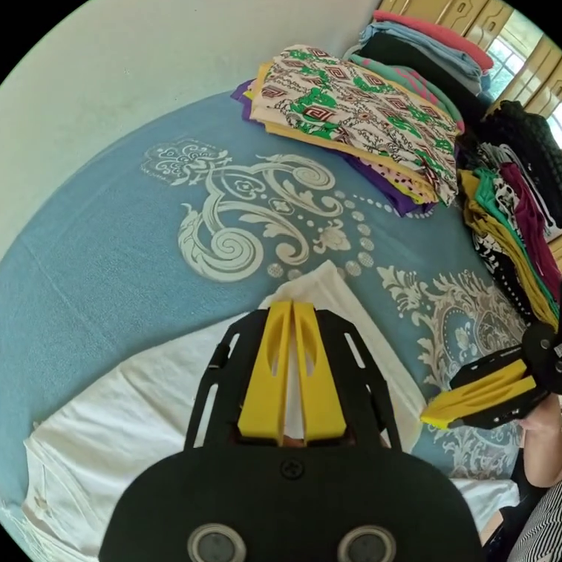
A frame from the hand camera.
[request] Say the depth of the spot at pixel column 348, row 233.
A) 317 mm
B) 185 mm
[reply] A
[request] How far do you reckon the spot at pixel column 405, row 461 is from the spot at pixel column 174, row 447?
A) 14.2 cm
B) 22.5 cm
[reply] B
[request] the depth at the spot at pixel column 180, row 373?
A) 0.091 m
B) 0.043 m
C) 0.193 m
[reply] C
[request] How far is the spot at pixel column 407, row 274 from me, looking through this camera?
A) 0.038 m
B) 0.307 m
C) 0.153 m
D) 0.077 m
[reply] B
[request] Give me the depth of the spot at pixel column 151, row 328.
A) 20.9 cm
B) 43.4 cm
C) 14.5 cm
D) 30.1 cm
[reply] A
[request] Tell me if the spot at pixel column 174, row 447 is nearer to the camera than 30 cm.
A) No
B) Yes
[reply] B
